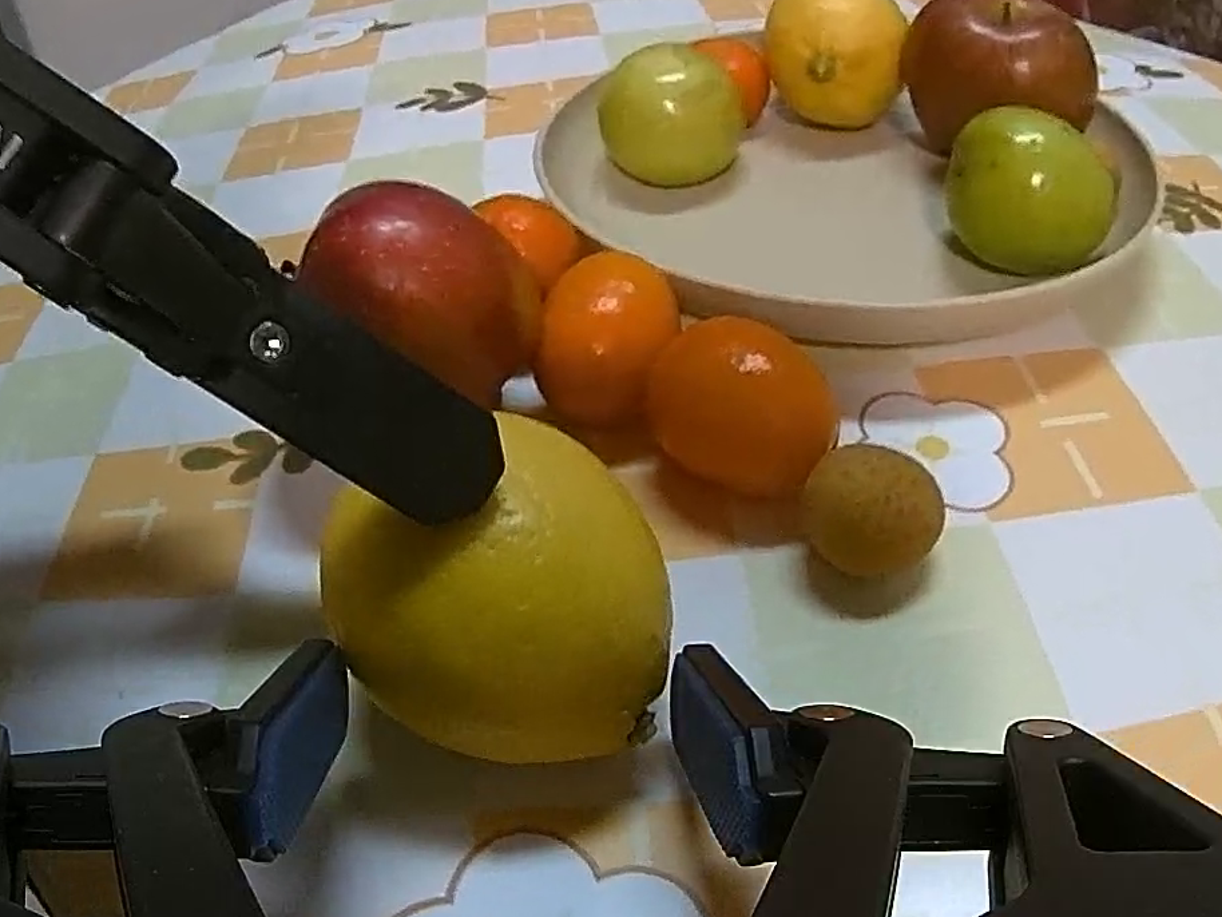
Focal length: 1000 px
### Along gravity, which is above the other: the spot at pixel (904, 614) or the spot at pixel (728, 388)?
the spot at pixel (728, 388)

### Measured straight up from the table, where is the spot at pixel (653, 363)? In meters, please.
about 0.021 meters

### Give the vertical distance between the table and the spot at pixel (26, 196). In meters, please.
about 0.124 meters

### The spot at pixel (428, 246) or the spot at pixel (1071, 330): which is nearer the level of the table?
the spot at pixel (1071, 330)

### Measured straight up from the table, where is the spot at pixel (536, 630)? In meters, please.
about 0.052 meters

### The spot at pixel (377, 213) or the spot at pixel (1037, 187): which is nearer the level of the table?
the spot at pixel (1037, 187)

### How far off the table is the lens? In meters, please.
about 0.157 meters

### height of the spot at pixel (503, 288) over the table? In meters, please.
about 0.045 meters

